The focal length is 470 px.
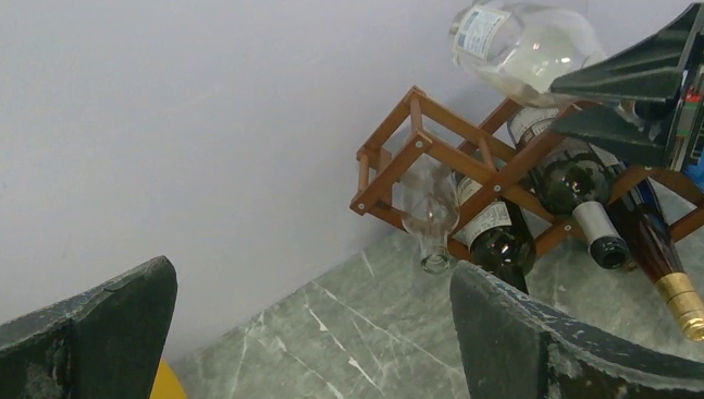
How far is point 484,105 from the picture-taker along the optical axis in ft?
2.535

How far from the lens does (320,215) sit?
67.5 cm

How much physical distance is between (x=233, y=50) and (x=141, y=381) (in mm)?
473

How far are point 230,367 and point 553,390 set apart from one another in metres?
0.581

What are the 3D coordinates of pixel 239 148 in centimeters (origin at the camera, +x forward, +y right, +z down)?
(57.7, -13.9, -6.2)

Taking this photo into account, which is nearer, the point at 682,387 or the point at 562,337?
the point at 682,387

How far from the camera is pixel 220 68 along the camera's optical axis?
531mm

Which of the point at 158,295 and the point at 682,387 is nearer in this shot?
the point at 682,387

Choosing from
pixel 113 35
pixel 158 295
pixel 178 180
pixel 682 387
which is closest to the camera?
pixel 682 387

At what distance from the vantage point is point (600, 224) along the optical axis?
1.432ft

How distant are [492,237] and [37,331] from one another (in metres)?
0.505

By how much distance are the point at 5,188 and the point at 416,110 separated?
44.9 centimetres

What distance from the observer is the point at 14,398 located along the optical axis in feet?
0.230

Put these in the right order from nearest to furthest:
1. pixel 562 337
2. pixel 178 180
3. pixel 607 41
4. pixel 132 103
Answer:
pixel 562 337
pixel 132 103
pixel 178 180
pixel 607 41

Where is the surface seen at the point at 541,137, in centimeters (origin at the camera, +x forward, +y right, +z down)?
(49.3, 19.4, -6.3)

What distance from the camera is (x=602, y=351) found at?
0.260ft

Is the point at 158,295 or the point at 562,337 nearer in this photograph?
the point at 562,337

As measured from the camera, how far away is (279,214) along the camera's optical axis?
0.639 metres

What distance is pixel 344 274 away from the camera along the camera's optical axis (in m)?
0.696

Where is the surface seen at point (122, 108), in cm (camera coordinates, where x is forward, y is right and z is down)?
(49.1, -24.5, -9.7)

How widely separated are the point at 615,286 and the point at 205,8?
57.2cm

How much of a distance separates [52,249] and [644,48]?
0.587 meters

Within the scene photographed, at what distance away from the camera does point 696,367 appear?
71 millimetres
